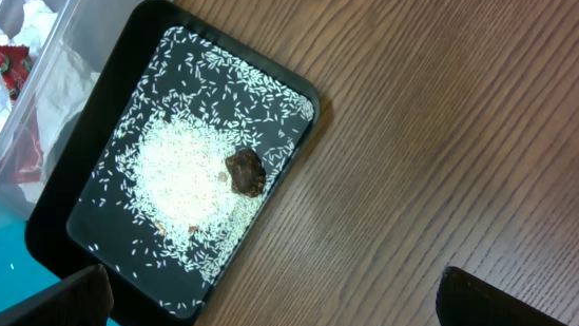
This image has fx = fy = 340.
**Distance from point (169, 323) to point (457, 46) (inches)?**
14.3 in

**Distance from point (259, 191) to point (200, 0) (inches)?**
7.5 in

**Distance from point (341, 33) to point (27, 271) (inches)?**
16.2 in

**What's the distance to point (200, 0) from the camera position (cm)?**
31.9 cm

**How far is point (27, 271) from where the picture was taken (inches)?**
14.2 in

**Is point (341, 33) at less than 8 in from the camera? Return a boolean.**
false

